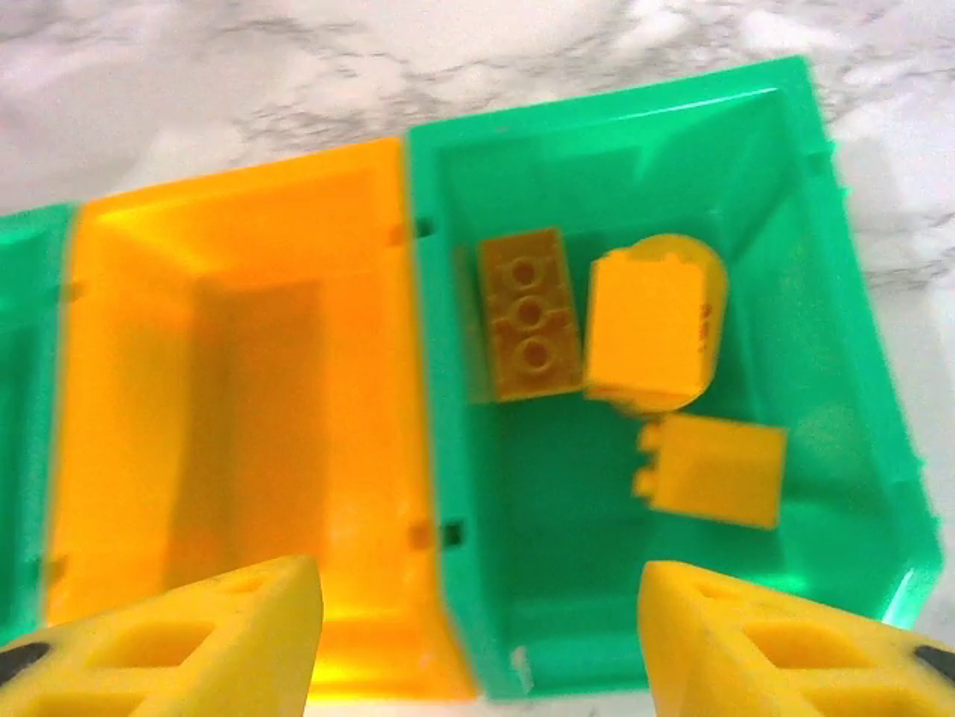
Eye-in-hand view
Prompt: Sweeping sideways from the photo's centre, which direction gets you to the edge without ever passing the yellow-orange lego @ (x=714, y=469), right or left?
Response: Left.

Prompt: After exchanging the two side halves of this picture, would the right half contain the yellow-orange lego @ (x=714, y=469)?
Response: No.

